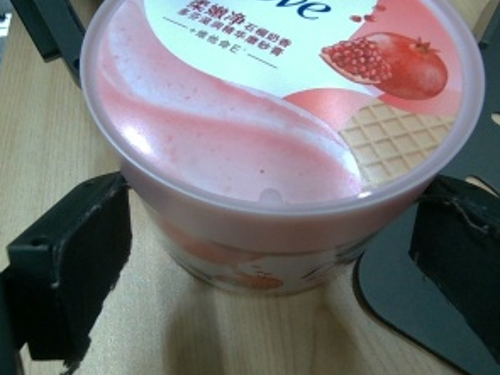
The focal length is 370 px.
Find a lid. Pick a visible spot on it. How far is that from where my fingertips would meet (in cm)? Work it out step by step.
Where the fingertips would meet: pixel (264, 197), depth ≈ 11.2 cm
Lid: pixel (283, 85), depth ≈ 7.3 cm
Ahead = object depth - fingertip depth = 7.3 - 11.2 = -3.9 cm
Right of the fingertips ≈ 0.1 cm
Down from the fingertips ≈ -2.4 cm
Distance = √(ahead² + right² + down²) = √((-3.9)² + 0.1² + (-2.4)²) = 4.6 cm
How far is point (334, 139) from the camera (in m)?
0.068
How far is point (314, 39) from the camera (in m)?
0.079
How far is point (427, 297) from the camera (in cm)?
12.5
